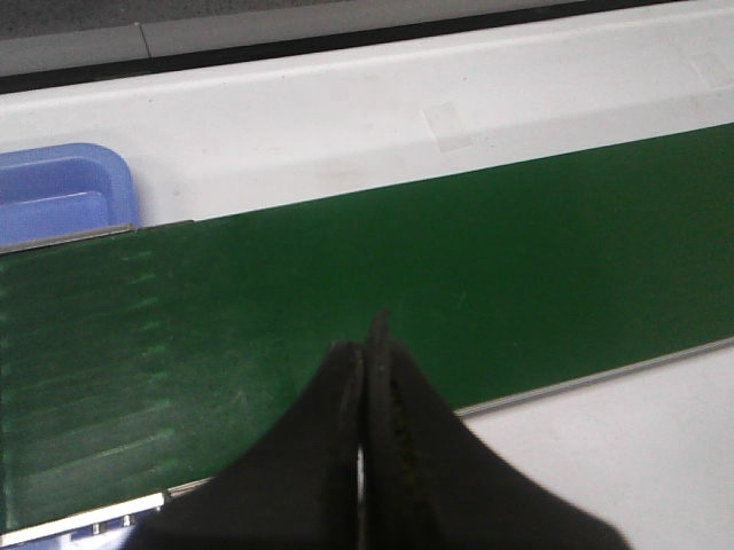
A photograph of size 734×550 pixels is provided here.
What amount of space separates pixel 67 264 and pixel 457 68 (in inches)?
13.98

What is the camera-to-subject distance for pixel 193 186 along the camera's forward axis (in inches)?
16.72

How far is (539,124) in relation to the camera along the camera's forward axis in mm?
487

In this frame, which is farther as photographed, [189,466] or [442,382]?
[442,382]

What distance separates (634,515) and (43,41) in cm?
51.8

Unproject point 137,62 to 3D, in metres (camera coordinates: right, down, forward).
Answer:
(-0.189, -0.153, 0.464)

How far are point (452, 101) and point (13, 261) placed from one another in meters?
0.348

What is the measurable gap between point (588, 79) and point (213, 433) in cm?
43.5

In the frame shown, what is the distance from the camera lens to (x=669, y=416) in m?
0.389

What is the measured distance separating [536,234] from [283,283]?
165 mm

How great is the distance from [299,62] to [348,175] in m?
0.120

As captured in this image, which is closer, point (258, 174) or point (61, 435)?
point (61, 435)

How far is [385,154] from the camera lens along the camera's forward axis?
18.02 inches

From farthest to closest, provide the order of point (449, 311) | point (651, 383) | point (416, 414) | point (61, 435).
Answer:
point (651, 383) → point (449, 311) → point (61, 435) → point (416, 414)

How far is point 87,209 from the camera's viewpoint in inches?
15.94

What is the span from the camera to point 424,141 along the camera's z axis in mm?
468

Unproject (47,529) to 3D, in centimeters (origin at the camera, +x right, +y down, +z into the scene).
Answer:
(-15.0, 13.1, 26.4)

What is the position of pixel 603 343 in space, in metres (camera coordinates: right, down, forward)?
(0.141, 0.056, 0.338)

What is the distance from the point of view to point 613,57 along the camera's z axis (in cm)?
52.8

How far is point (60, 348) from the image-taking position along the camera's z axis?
301mm

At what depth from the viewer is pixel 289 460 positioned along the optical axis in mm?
72

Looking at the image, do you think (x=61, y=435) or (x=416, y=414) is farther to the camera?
(x=61, y=435)

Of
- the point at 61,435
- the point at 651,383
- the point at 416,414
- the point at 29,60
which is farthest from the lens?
the point at 29,60
